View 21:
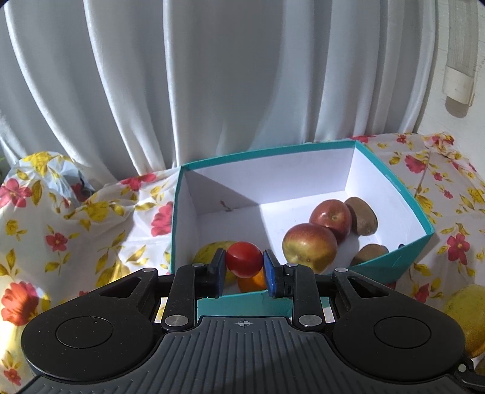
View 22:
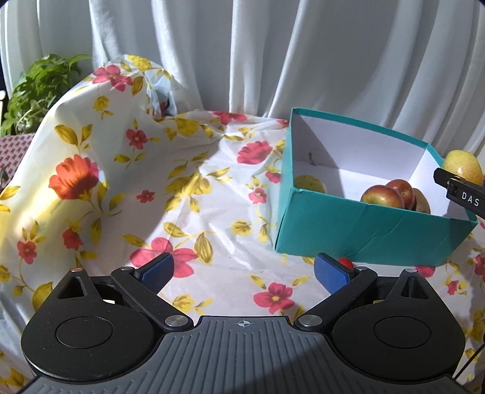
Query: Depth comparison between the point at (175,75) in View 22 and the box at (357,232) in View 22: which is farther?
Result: The point at (175,75) in View 22.
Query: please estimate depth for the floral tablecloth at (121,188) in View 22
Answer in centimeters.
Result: Roughly 34.1 cm.
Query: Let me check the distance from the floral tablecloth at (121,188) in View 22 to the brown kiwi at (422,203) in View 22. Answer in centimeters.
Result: Roughly 52.1 cm.
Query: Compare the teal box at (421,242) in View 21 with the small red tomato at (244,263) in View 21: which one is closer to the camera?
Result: The small red tomato.
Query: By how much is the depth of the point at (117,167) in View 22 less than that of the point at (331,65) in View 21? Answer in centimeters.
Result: 7.4 cm.
